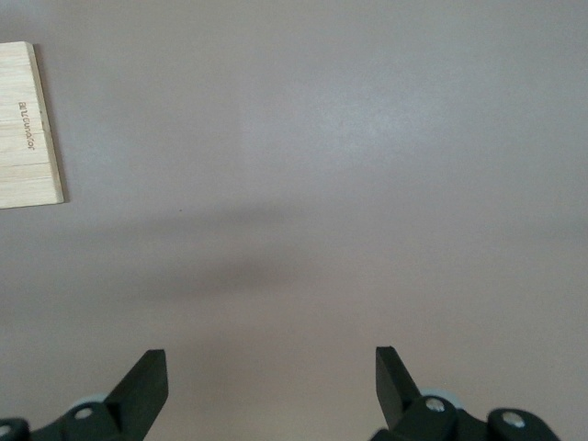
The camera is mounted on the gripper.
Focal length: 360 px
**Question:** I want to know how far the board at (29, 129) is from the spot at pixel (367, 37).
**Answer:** 517 mm.

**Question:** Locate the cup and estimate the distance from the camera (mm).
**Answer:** I can't see the cup here.

